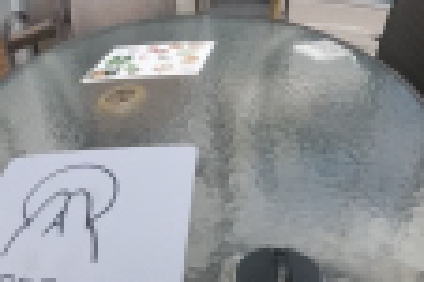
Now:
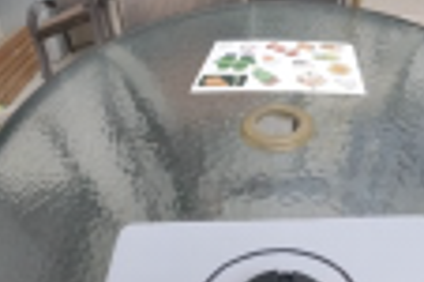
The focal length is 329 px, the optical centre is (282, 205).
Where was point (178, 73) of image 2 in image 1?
[79, 71]
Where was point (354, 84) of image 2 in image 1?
[193, 68]
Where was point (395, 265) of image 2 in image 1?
[152, 174]
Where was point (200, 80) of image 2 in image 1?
[90, 75]
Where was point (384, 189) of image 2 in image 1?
[171, 131]
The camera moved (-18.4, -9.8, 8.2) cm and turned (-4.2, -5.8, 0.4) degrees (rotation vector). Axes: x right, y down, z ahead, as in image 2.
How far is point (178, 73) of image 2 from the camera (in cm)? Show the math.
Same point in image 1: (79, 71)
Lens distortion: too large to triangulate
Depth by eye: about 42.0 cm
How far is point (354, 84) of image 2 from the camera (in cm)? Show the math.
Same point in image 1: (193, 68)
Lens distortion: too large to triangulate
Depth by eye: about 39.0 cm
